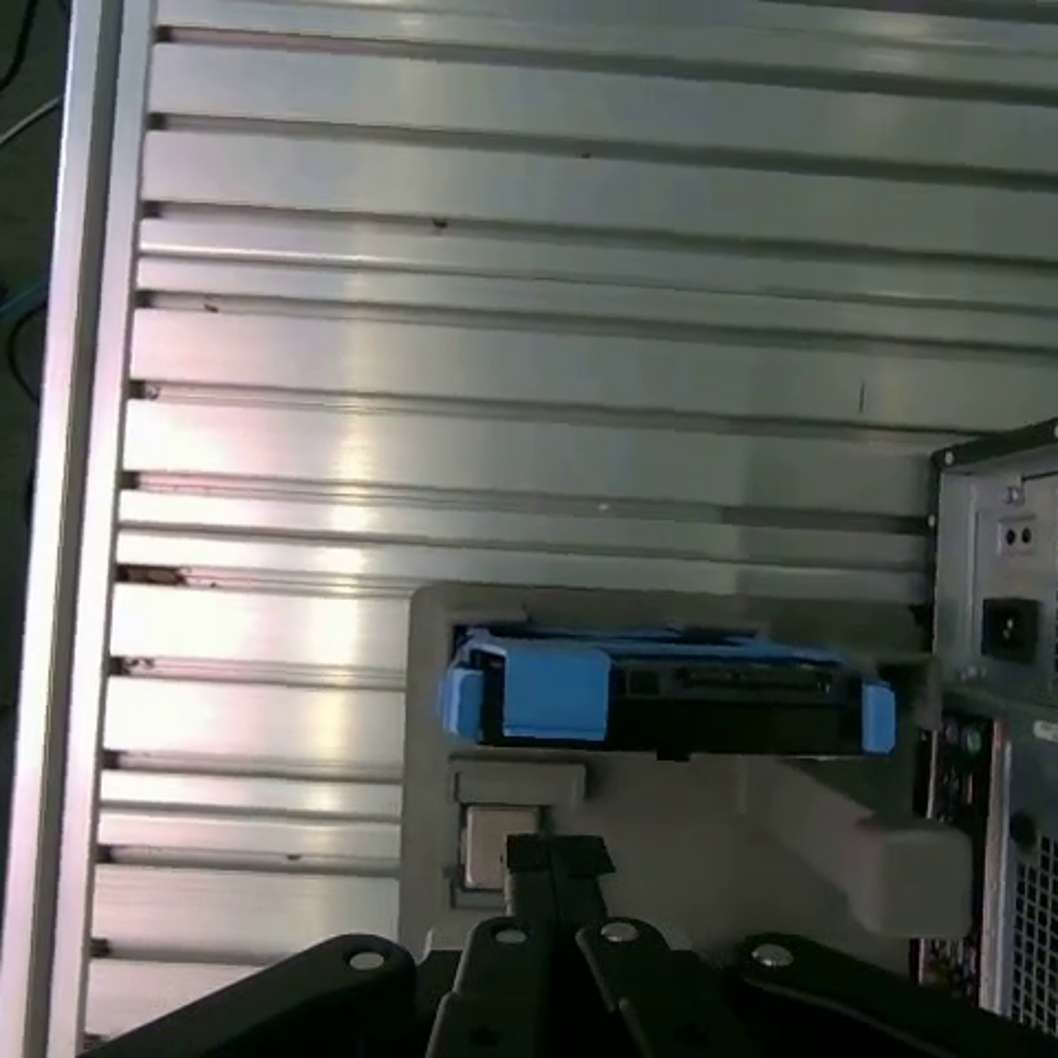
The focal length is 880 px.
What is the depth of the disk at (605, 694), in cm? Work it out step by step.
Real span ≈ 11.1 cm
Opposite edges: (443, 689), (895, 703)
Apparent span = √((895 - 443)² + (703 - 689)²) = 452 px
Distance from the camera = focal length · real span / apparent span = 880 · 11.1 / 452 = 21.6 cm
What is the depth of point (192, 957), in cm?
37.0
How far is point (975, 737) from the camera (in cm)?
33.9
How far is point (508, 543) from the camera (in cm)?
38.1
